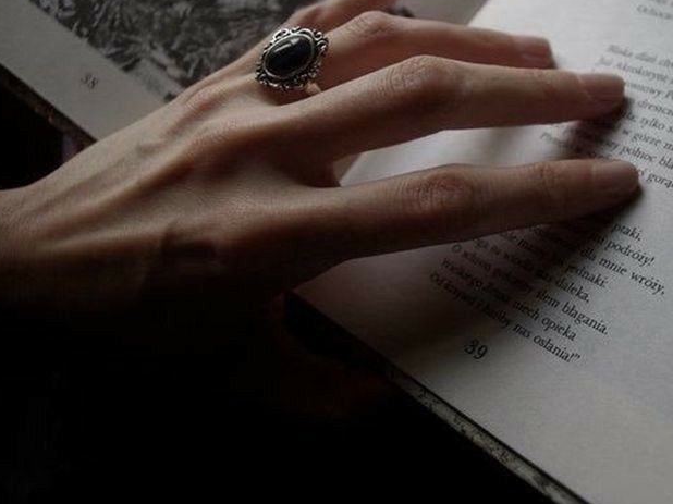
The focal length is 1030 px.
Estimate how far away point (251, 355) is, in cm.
26.6
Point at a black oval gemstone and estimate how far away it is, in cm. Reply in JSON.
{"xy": [289, 57], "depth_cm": 26.8}
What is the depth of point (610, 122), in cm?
25.6
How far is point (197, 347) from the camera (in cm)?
25.8
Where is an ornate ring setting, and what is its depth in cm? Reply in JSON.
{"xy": [292, 58], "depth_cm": 26.8}
